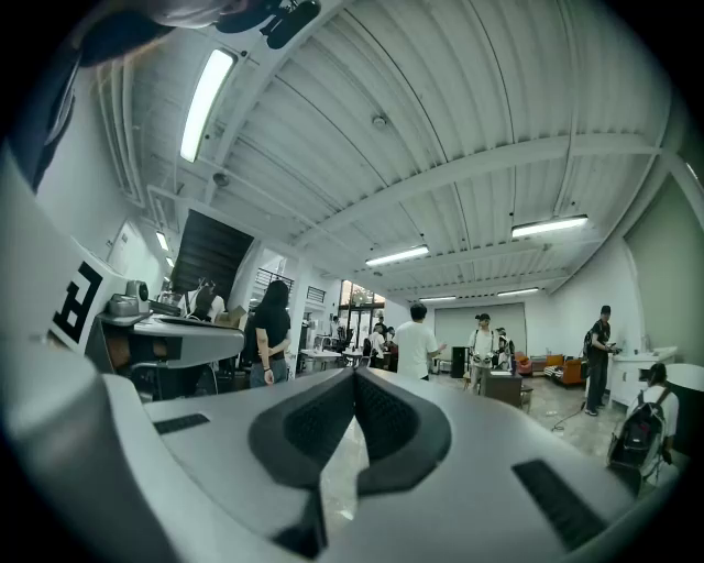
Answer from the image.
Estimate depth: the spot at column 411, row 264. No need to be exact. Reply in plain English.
It's roughly 3.8 m from the lens.
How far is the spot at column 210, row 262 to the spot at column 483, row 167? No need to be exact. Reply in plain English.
About 4.8 m.
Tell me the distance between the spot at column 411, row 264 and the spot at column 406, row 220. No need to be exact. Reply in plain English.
Around 1.5 m.
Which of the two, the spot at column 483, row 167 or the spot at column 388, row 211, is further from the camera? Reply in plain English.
The spot at column 388, row 211, it's more distant.
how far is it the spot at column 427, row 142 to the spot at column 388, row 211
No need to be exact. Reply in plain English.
About 1.1 m, straight-line.
